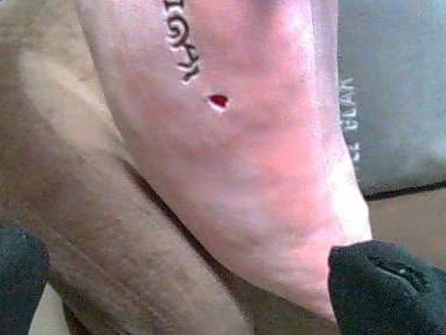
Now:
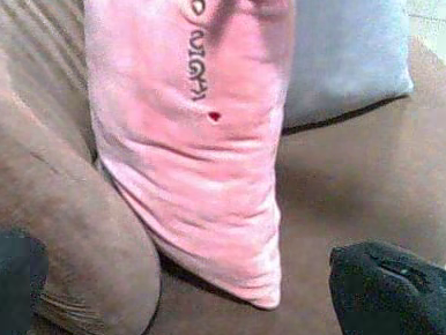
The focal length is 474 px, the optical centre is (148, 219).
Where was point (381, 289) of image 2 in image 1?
on the gripper
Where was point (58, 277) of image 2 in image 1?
[158, 328]
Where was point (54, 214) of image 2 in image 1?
[160, 266]
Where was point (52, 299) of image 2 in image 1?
out of view
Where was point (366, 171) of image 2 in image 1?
out of view
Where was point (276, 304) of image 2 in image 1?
out of view
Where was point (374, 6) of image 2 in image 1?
out of view
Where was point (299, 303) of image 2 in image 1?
out of view
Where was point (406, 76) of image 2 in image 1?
out of view
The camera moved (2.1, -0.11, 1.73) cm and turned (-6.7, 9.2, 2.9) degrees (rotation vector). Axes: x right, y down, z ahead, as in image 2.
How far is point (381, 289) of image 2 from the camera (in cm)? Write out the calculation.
Same point in image 1: it moves with the camera, so can't triangulate
Estimated depth ~ 8.2 cm
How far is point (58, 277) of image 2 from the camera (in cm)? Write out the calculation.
Same point in image 1: (158, 328)
Lens distortion: small
Without the rotation = (158, 328) rotated by (6.7, -9.2, -2.9) degrees = (86, 273)
Parallax in x = 86 - 58 = 28 px
Pixels from centre = 86 - 148 = -62 px
Depth = (focal length * move right - pixels from centre * move ahead) / parallax = (474 * 2.1 - (-62) * 1.73) / 28 = (995.4 - (-107.26)) / 28 = 1102.66 / 28 = 39.4 cm
